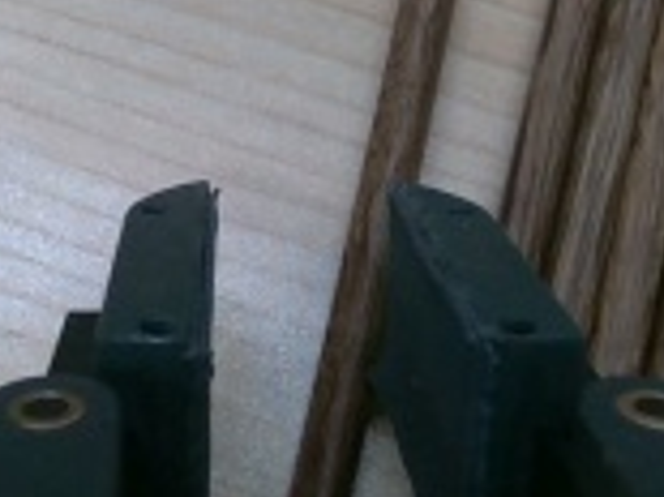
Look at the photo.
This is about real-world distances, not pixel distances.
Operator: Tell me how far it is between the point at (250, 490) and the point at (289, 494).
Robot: 0.005 m
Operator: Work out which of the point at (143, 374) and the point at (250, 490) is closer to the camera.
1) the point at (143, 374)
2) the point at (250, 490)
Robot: 1)
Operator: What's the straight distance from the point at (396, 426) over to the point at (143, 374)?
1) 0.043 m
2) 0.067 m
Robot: 1)
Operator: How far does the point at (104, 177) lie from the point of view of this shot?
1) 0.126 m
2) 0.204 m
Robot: 1)
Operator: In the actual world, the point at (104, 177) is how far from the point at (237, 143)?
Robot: 0.019 m
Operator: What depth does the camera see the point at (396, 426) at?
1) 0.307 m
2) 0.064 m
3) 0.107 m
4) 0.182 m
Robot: 3)
